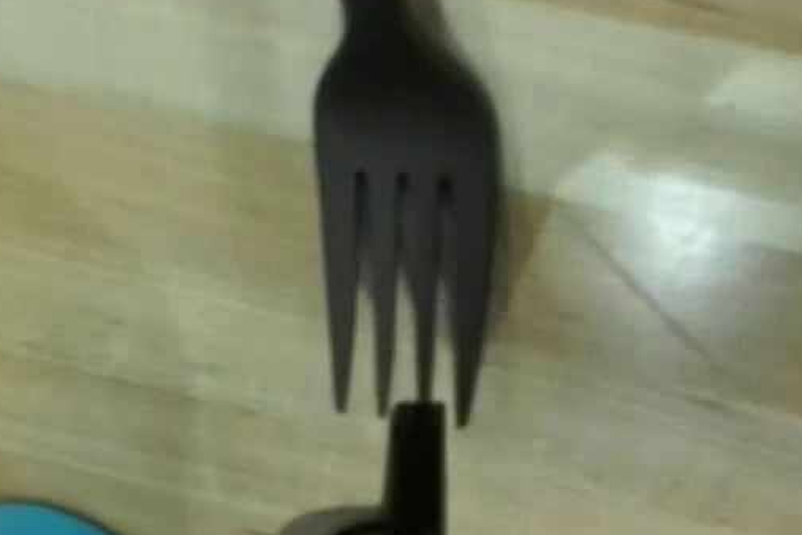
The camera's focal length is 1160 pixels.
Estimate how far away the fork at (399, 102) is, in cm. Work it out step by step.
Actual span ≈ 2.2 cm
Edge pixels: (315, 105), (488, 99)
Span in pixels = √((488 − 315)² + (105 − 99)²) = 173 px
Depth = focal length × actual span ÷ span in pixels = 1160 × 2.2 ÷ 173 = 14.8 cm
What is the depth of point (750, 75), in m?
0.142
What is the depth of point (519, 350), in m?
0.176
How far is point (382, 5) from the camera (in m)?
0.142
